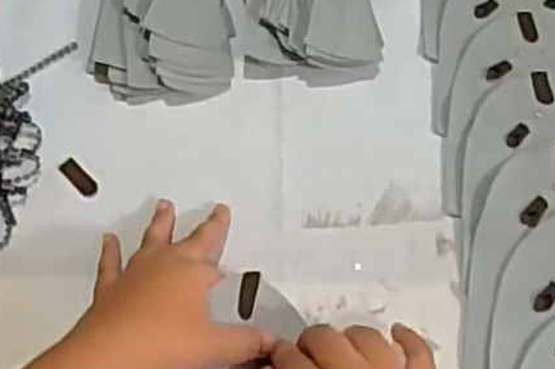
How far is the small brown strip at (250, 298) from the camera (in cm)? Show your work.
Endpoints: (252, 270), (242, 320)
Real size ≈ 2.9 cm
Size in the image = √((252 - 242)² + (320 - 270)²) = 51 px
Focal length ≈ 810 px
Depth = focal length · real size / size in the image = 810 · 2.9 / 51 = 46.1 cm
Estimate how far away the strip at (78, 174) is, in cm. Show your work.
Endpoints: (63, 162), (95, 194)
Real size ≈ 3.0 cm
Size in the image = √((95 - 63)² + (194 - 162)²) = 45 px
Depth = focal length · real size / size in the image = 810 · 3.0 / 45 = 54.0 cm
